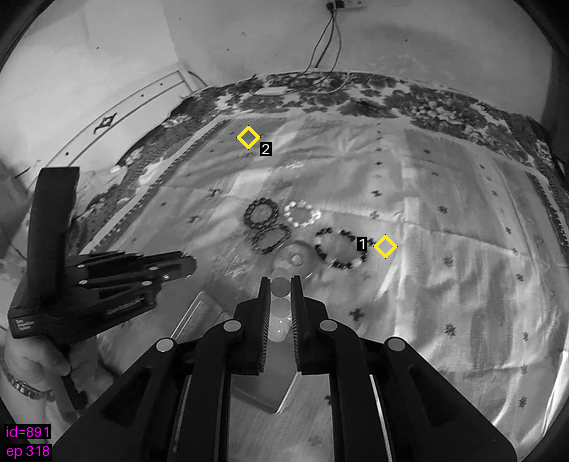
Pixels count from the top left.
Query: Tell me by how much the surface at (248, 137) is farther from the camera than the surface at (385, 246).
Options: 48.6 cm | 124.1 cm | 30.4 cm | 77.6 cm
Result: 30.4 cm
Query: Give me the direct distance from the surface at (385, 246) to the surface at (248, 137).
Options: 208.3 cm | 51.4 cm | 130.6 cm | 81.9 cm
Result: 51.4 cm
